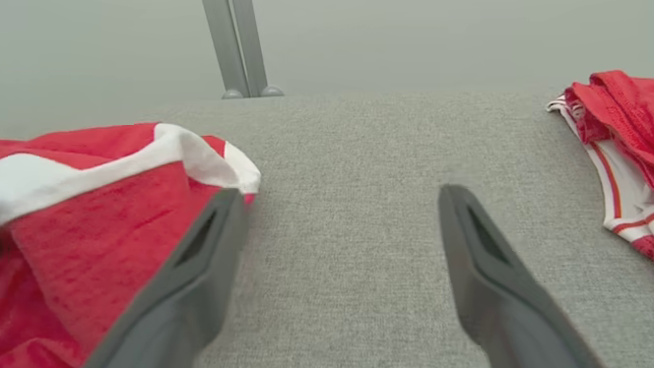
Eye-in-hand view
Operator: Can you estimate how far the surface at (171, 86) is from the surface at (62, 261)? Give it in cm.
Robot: Roughly 70.3 centimeters.
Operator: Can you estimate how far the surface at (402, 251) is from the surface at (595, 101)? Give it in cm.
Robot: Roughly 16.4 centimeters.
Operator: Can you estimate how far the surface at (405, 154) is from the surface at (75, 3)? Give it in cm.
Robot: Roughly 67.0 centimeters.
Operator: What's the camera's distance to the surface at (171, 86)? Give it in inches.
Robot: 32.6 inches.
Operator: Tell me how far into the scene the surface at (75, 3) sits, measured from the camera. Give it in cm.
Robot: 75.4 centimeters or so.
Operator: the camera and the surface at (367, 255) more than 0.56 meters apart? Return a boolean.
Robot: False
